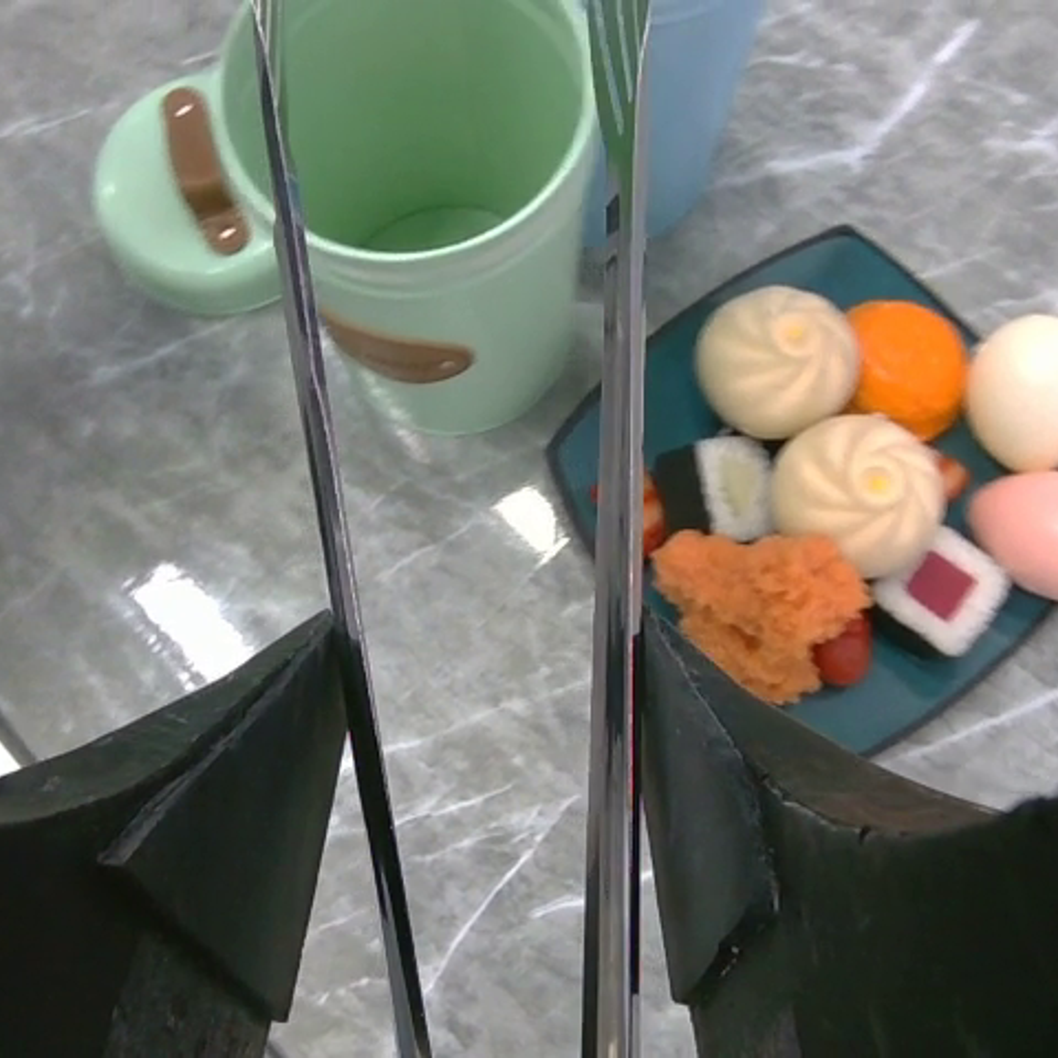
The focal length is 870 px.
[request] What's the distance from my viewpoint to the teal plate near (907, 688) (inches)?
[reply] 13.2
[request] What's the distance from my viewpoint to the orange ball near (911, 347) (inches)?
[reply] 13.2
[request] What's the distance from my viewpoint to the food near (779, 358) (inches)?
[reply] 12.1
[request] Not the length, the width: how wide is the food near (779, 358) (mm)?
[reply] 57
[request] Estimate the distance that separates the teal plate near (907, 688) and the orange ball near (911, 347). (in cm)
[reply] 13.3
